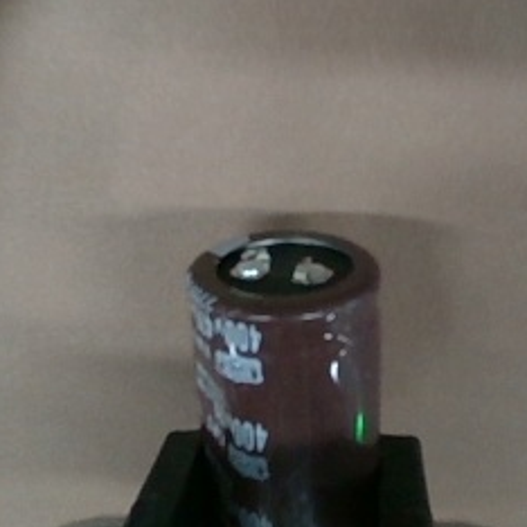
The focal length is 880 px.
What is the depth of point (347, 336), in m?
0.130
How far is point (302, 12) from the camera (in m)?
0.148
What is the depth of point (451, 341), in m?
0.169
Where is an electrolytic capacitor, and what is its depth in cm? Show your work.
Pixel: (284, 424)
Edges: (206, 434), (379, 434)
Apparent size = 379 − 206 = 173 px
Physical size ≈ 2.7 cm
Depth = focal length × physical size ÷ apparent size = 880 × 2.7 ÷ 173 = 13.7 cm
